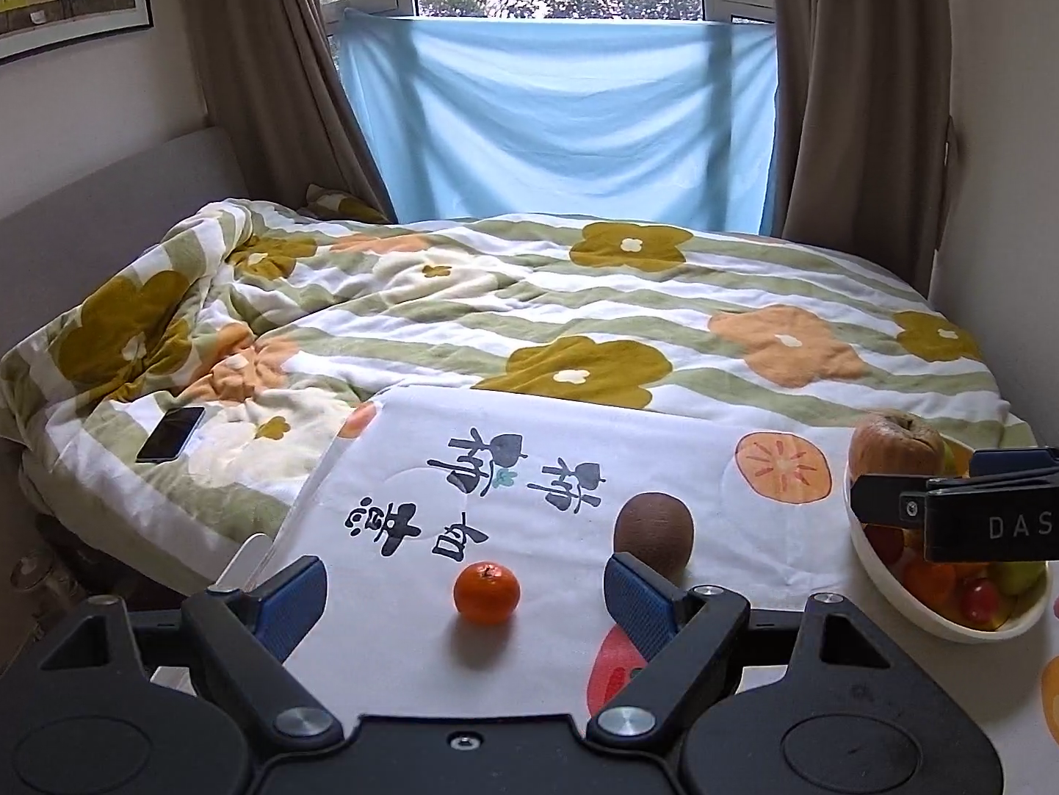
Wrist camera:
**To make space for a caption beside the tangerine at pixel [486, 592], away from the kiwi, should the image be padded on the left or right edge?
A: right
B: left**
B: left

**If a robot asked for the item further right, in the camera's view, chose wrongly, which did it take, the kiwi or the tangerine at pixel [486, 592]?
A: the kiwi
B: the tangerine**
B: the tangerine

